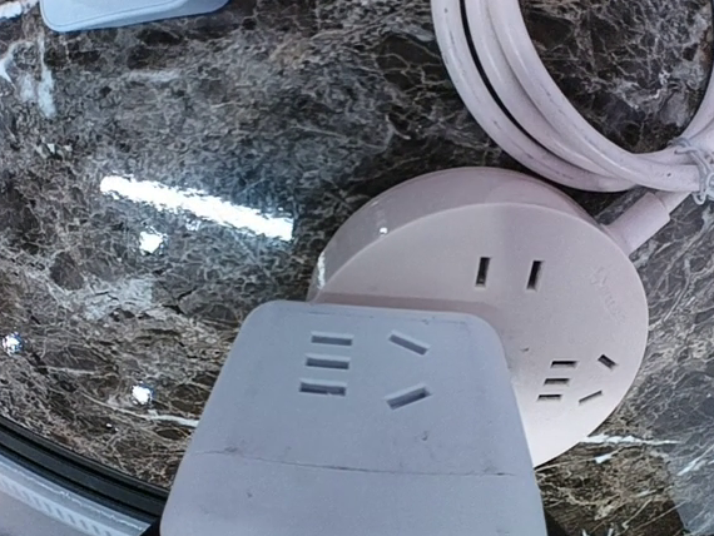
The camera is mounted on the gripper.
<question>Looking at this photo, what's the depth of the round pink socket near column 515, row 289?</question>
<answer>9.2 centimetres</answer>
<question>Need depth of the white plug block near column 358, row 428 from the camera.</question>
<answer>6.2 centimetres</answer>
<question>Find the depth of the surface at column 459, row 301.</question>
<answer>9.4 centimetres</answer>
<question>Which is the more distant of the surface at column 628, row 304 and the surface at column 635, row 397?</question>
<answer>the surface at column 635, row 397</answer>
